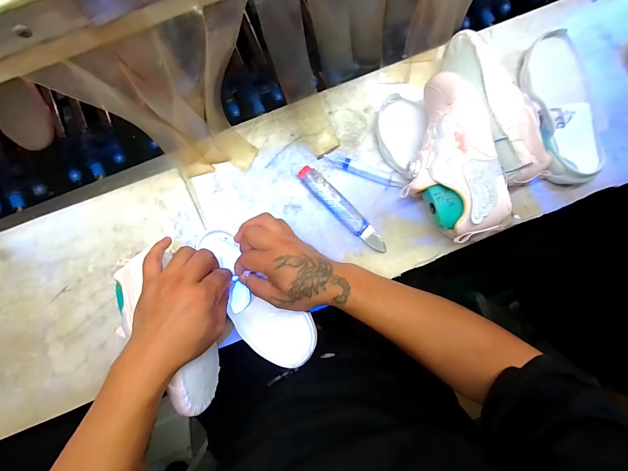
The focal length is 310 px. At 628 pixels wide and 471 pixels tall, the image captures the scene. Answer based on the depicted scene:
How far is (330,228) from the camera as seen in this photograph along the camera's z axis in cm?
44.2

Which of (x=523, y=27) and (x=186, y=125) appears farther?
(x=523, y=27)

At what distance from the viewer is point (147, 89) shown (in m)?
0.319

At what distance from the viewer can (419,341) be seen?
34.5 centimetres

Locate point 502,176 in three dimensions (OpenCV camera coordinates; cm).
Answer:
(21.8, -6.8, 35.4)

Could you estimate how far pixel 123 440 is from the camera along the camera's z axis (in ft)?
0.929

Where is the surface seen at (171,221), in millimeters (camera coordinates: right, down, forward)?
(-208, -20, 446)

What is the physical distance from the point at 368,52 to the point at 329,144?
148 mm

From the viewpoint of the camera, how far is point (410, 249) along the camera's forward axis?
440 mm

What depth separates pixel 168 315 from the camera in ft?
1.030

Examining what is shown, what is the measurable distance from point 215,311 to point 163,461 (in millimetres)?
863

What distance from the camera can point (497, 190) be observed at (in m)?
0.351

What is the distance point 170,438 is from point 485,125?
1.109m

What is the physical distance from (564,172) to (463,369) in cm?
30.5

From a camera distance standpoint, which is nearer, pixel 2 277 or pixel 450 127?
pixel 450 127

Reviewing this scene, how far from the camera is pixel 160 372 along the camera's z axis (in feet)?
0.988

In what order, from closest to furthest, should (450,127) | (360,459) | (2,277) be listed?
1. (360,459)
2. (450,127)
3. (2,277)

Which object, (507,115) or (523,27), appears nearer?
(507,115)

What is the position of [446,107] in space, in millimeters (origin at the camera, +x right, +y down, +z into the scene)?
(161, -155, 372)

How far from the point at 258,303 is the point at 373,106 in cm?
33.3

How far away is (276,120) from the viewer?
0.462m

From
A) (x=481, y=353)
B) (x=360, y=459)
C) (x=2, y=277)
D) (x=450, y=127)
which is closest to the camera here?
(x=360, y=459)

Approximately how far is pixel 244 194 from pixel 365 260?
19.9 cm
